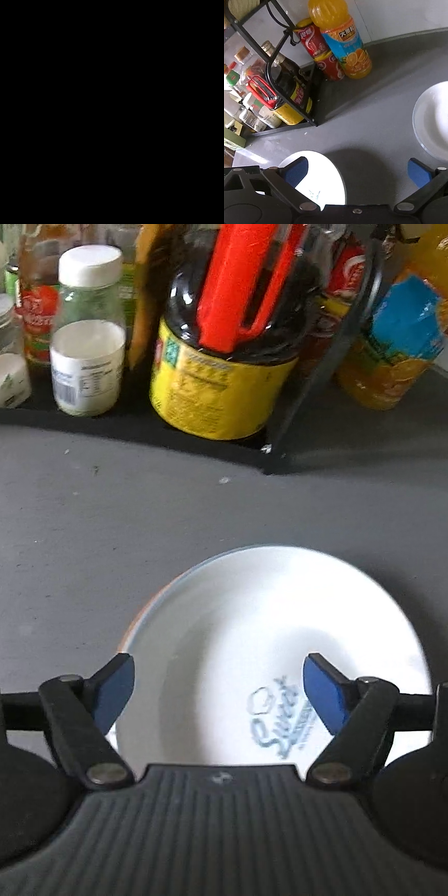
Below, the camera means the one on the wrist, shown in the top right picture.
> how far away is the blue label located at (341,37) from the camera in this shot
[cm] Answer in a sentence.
The depth of the blue label located at (341,37) is 34.4 cm.
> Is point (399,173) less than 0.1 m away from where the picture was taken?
no
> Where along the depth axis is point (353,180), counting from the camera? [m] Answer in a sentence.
The camera is separated from point (353,180) by 0.311 m.
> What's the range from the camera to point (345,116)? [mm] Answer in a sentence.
Point (345,116) sits 409 mm from the camera.
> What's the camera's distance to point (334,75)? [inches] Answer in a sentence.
Point (334,75) sits 18.6 in from the camera.
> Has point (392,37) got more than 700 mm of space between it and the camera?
no
